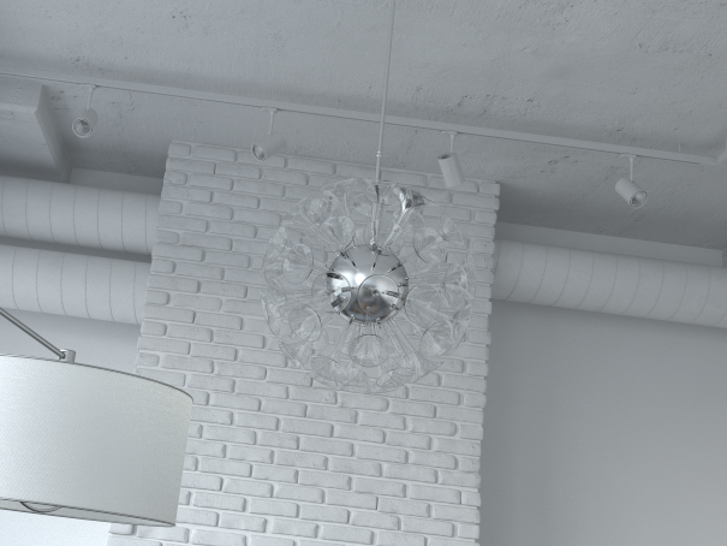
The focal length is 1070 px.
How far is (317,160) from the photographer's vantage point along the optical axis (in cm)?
532

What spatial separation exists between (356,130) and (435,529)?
1.86m

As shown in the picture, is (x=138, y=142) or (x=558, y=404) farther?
(x=558, y=404)

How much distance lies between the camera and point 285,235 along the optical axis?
266 centimetres

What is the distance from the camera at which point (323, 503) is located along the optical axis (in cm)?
487

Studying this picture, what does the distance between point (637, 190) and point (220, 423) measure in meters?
2.12

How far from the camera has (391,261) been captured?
270 cm

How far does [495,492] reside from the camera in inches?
220

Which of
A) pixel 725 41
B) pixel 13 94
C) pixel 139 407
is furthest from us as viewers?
pixel 13 94

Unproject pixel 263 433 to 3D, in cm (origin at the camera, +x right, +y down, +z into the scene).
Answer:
(-46, 74, 490)

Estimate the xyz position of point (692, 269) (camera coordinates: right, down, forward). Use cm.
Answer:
(166, -2, 555)

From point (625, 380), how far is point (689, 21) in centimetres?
250

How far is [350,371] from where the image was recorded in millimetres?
2845

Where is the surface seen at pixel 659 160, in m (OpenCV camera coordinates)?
(1.35, -0.52, 5.00)

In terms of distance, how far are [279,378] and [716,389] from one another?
2.45 meters

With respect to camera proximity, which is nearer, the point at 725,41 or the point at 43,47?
the point at 725,41

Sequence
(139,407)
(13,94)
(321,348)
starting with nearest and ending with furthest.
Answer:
1. (139,407)
2. (321,348)
3. (13,94)

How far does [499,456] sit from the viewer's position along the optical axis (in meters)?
5.63

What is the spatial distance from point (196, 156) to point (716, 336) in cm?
298

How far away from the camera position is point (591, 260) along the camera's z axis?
548cm

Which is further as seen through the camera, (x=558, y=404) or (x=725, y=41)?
(x=558, y=404)

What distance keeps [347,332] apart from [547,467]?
3.25 meters

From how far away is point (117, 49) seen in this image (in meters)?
4.36
